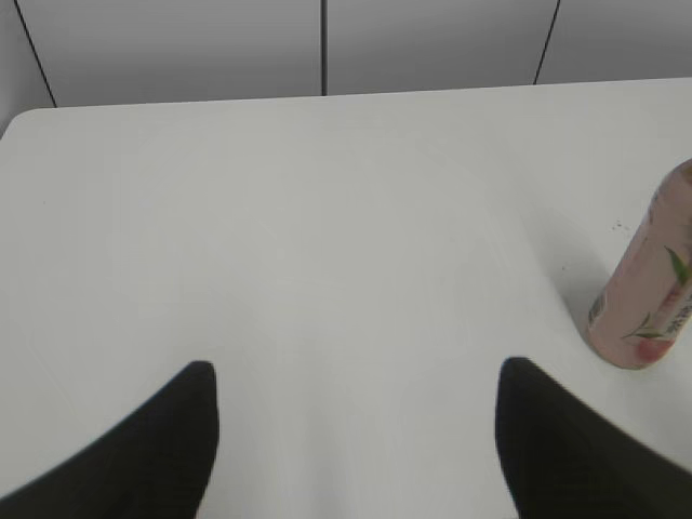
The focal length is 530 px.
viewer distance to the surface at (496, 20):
75.2 centimeters.
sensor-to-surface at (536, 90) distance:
74.8 centimeters.
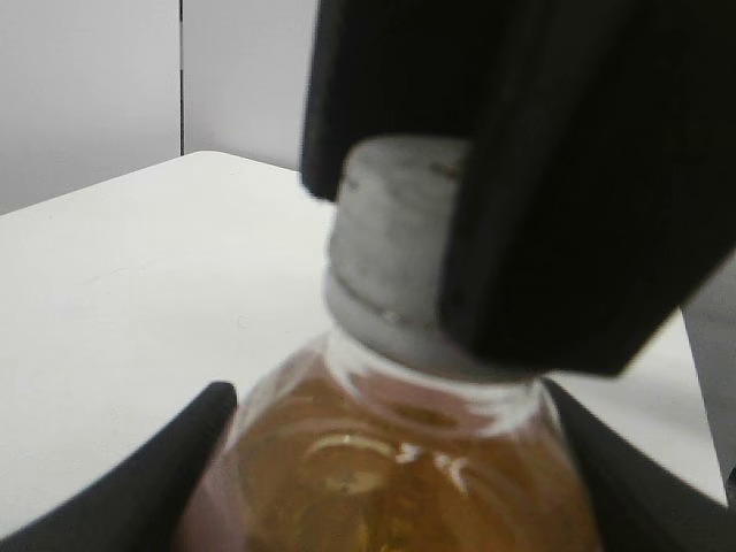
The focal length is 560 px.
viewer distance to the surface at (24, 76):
56.5 centimeters.
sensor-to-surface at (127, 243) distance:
48.7 centimeters.
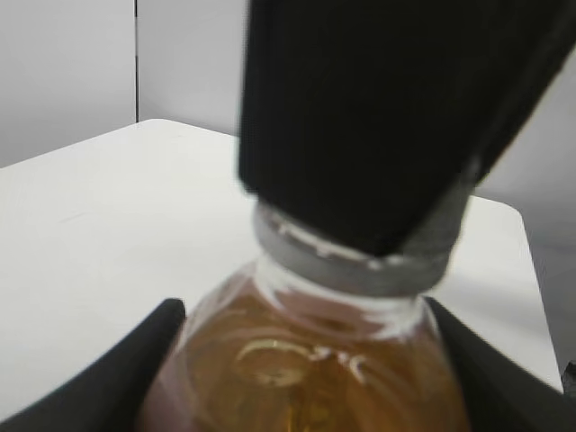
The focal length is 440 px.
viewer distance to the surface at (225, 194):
52.5 centimeters.
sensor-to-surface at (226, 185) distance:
54.9 centimeters.
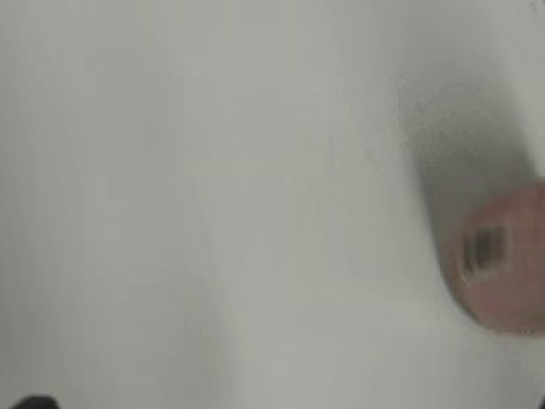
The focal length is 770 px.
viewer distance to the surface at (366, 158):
34.5 centimeters.
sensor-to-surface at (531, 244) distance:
28.0 centimeters.
